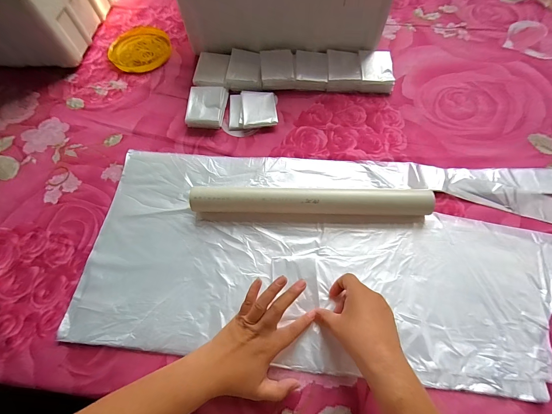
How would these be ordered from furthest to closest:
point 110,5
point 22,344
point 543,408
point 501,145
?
point 110,5 > point 501,145 > point 22,344 > point 543,408

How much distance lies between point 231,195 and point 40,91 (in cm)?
49.6

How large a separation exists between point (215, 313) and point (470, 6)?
84.1cm

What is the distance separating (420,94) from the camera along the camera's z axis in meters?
0.532

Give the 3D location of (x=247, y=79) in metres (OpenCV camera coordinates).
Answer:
(-0.055, -0.248, 0.534)

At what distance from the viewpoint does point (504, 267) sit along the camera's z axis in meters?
0.378

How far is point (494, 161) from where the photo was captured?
45.5 cm

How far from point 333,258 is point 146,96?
48.2cm

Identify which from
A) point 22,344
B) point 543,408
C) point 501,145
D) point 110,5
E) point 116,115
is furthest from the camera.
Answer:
point 110,5

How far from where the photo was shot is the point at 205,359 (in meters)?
0.308

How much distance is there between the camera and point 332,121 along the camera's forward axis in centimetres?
51.3

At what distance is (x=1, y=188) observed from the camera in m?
0.477

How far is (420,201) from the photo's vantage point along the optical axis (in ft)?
1.307

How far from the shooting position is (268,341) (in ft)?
1.062

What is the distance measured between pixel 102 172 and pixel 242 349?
38.7 cm

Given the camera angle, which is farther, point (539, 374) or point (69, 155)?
point (69, 155)

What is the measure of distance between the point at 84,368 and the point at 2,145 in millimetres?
444

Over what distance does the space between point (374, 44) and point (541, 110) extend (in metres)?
0.321

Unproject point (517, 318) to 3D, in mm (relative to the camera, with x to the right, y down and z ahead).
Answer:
(308, 143, 351)

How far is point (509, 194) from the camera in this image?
425mm

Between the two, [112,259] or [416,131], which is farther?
[416,131]

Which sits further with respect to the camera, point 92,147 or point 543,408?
point 92,147

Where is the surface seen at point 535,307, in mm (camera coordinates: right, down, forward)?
(334, 130, 354)
